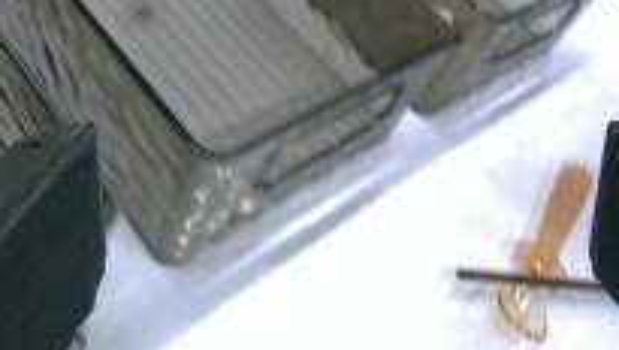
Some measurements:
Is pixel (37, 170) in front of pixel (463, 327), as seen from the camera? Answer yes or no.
yes

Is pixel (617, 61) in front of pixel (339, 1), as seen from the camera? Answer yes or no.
no

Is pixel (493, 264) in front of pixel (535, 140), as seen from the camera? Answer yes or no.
yes

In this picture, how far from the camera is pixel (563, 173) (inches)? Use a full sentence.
Pixel (563, 173) has a depth from the camera of 14.4 in.

